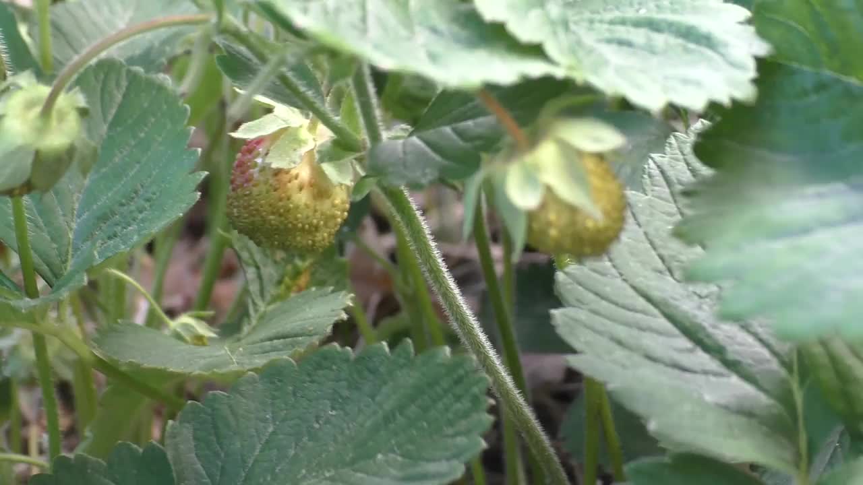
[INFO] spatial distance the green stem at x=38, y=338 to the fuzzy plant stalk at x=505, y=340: 8.8 cm
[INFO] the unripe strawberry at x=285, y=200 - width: 2.1 cm
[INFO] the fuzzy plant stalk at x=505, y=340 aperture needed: 0.3 cm
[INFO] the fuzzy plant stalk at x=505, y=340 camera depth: 25.1 cm
